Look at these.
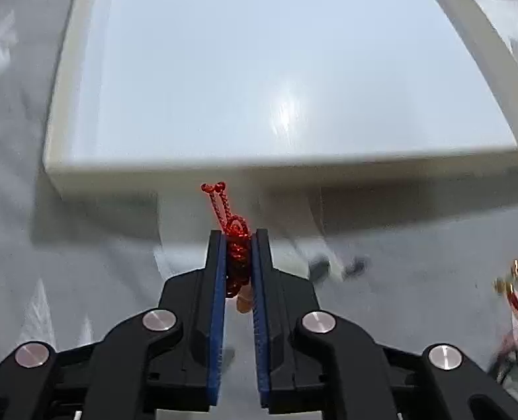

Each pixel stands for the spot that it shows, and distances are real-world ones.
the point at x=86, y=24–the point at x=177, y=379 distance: 0.256m.
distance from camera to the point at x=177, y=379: 0.066m.
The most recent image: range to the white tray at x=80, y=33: 0.226m.
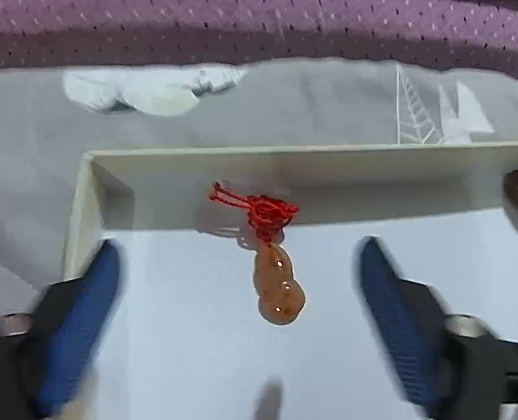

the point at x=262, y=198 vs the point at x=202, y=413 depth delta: 0.028m.
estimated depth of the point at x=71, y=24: 0.640m.
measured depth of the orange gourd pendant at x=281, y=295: 0.171m.
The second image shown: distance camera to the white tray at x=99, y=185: 0.171m.
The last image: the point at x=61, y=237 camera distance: 0.173m.
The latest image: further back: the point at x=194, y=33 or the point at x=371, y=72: The point at x=194, y=33.
